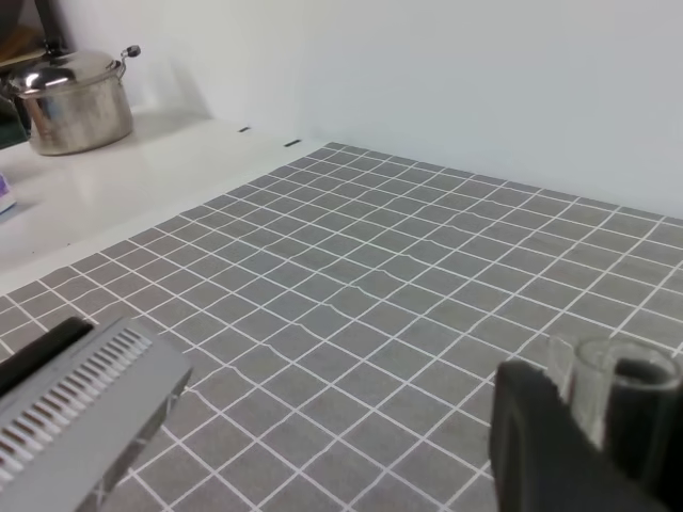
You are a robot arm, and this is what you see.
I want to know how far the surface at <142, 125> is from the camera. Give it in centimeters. 126.9 cm
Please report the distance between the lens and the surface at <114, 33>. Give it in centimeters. 139.7 cm
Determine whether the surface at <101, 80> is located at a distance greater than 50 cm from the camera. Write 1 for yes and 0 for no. 1
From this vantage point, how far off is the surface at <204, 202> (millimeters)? 886 mm
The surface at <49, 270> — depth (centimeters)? 76.4 cm
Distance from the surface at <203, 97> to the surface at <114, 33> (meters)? 0.312 m
